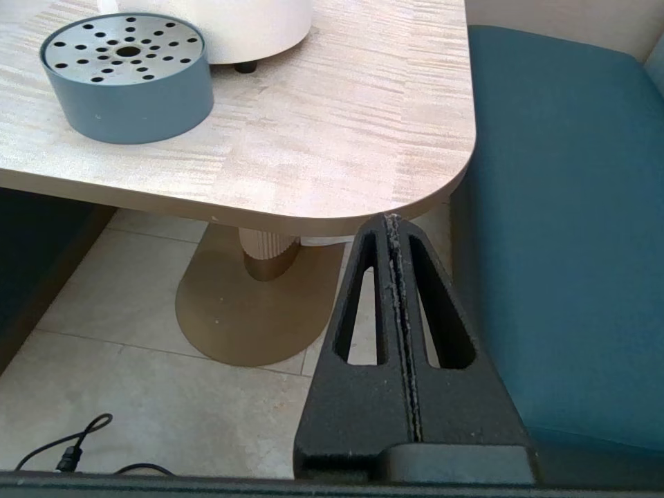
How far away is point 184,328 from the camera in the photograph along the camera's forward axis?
1023 millimetres

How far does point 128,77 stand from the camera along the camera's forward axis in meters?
0.32

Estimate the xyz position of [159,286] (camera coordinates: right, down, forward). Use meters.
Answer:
(-0.415, 0.089, 1.093)

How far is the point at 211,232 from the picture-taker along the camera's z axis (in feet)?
3.96

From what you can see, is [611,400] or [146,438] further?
[146,438]

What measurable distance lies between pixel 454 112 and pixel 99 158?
0.31m

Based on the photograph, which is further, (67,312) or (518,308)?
(67,312)

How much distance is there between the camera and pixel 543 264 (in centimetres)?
71.1

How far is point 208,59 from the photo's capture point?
39.9 cm

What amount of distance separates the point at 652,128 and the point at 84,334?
1352 millimetres

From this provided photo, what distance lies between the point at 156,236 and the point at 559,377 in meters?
1.00

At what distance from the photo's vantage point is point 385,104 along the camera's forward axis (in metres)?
0.42

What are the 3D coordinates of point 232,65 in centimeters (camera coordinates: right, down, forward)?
(-10.0, -18.5, 45.4)

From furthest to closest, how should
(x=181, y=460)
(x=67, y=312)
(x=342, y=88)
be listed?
(x=67, y=312) > (x=181, y=460) > (x=342, y=88)

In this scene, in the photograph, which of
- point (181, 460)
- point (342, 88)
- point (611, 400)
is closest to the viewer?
point (342, 88)

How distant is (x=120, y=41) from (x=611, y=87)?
1.15 meters

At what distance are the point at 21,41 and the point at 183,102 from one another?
0.707 feet

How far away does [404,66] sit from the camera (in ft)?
1.56

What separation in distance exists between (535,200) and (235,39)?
0.63 m

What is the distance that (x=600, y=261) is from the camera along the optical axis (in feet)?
2.36

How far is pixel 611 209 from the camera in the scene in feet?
2.62

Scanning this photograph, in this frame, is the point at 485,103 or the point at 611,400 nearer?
the point at 611,400

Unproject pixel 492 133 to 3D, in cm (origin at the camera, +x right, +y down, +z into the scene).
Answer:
(34.4, -24.7, 93.7)
